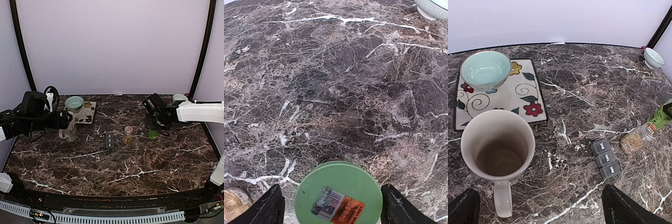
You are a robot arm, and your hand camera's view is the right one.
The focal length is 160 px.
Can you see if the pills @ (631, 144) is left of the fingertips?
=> no
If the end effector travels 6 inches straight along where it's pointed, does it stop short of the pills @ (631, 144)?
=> yes
